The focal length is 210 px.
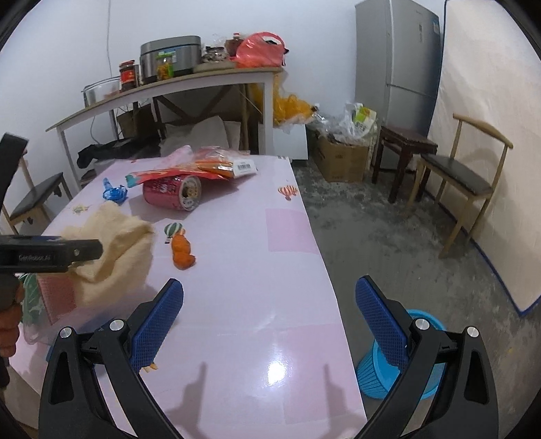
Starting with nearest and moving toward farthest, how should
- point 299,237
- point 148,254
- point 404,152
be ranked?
point 148,254 < point 299,237 < point 404,152

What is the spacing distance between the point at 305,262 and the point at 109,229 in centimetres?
21.8

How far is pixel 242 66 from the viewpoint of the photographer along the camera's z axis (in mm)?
734

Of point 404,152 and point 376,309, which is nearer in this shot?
point 376,309

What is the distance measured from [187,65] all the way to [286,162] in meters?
0.605

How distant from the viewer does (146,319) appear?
68 mm

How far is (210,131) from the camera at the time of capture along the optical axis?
1242 mm

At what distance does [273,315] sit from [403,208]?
4.401 feet

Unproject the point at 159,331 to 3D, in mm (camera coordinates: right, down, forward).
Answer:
(-48, 49, 75)

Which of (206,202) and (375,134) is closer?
(206,202)

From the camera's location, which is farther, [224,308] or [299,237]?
[299,237]

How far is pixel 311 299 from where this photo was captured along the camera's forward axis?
21.6 cm

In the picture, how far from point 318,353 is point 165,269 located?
0.675 ft

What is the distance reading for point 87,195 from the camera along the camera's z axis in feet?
1.378

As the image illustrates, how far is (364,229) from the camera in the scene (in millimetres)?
1042

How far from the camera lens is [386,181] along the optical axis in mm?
1490

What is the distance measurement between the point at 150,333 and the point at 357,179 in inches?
62.33

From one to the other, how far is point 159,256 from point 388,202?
1.379 m

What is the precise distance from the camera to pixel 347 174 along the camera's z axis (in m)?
1.428

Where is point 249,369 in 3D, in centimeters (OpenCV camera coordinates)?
(-1.8, 13.3, 15.3)

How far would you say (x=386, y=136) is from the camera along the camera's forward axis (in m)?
1.182

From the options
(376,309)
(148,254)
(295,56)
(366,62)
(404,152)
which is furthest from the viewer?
(295,56)

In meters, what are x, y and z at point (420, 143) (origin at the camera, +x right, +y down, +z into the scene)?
(0.906, -0.458, 0.987)
